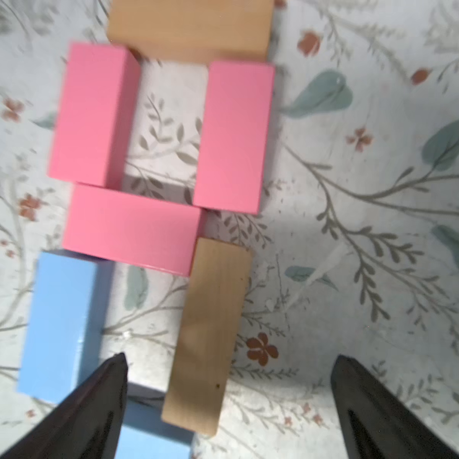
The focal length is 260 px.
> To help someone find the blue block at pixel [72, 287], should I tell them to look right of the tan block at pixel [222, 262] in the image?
no
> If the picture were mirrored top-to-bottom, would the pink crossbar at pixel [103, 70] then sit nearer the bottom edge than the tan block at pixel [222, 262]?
yes
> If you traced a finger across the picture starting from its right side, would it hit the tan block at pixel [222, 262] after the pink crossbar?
no
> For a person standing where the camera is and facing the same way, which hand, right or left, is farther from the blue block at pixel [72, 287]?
right
